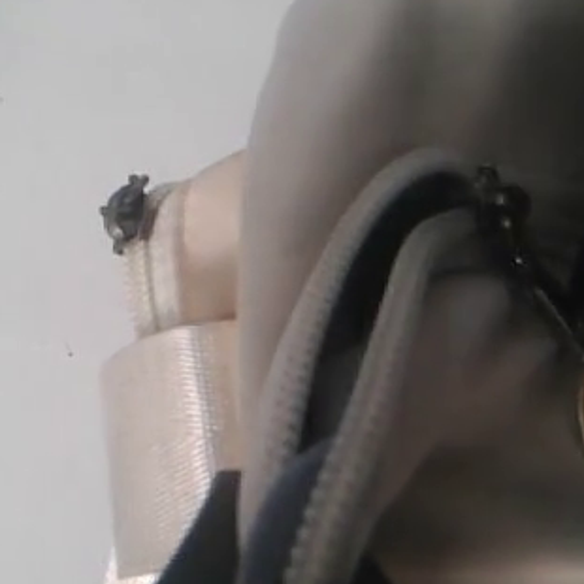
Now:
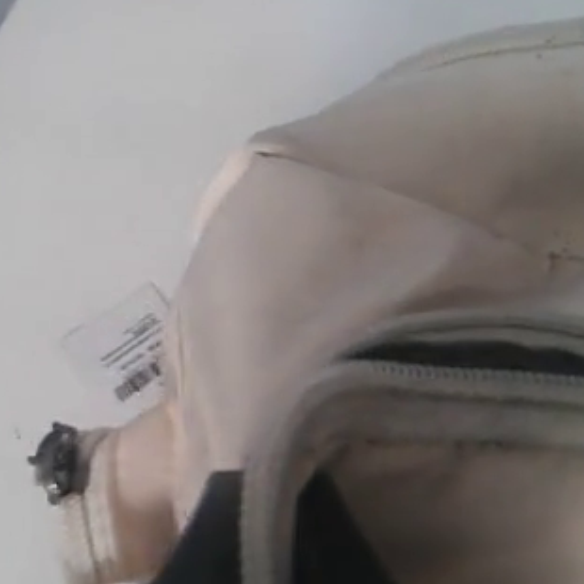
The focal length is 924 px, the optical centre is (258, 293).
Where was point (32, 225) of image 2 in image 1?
[75, 125]
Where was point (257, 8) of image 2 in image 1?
out of view
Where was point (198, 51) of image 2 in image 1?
out of view
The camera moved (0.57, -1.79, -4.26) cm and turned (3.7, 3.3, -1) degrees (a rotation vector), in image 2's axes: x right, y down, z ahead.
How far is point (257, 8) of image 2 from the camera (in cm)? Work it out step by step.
In image 1: out of view, so can't triangulate
Depth by eye ≈ 53.7 cm
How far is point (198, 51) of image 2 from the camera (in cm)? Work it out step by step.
In image 1: out of view, so can't triangulate
Depth by eye ≈ 53.1 cm
